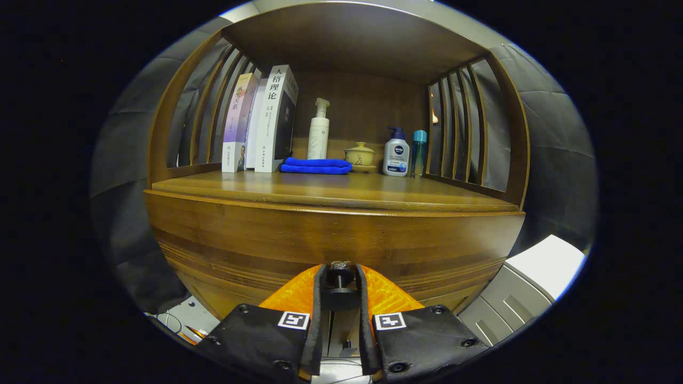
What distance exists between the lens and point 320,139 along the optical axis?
0.35m

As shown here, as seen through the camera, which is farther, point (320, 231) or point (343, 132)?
point (343, 132)

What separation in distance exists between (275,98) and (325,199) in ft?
0.86

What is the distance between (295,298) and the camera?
0.285 feet

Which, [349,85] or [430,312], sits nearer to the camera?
[430,312]

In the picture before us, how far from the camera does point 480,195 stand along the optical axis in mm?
235

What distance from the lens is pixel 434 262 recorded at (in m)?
0.16

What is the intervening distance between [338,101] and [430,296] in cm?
54.8

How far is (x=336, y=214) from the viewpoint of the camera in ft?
0.47

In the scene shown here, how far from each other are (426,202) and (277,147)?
0.933 ft

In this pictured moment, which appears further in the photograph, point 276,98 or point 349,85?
point 349,85

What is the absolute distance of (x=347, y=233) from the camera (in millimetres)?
146

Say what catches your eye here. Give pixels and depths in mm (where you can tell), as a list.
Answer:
- folded blue cloth (316, 166): 317 mm
- white pump bottle (319, 132): 350 mm
- tabletop (331, 189)
- teal bottle (419, 152): 390 mm
- lidded cup (360, 154): 378 mm
- drawer knob (341, 273): 139 mm

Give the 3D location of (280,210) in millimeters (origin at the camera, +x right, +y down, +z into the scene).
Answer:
(-54, 11, 138)

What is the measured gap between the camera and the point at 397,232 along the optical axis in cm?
15.1

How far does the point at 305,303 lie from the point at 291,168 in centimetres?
26.5

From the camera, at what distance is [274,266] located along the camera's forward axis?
14.7cm

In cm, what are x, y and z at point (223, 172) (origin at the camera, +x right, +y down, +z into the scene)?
(-22.6, -5.8, 26.3)
